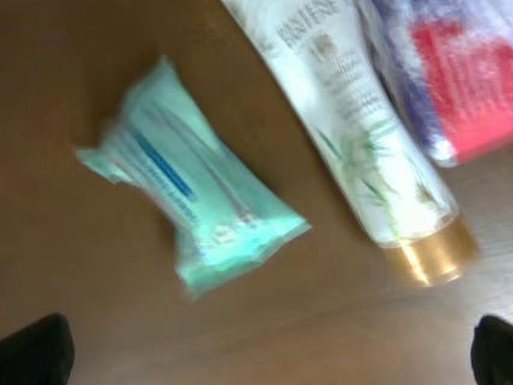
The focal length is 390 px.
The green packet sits 5.3 in from the gripper's fingertips.
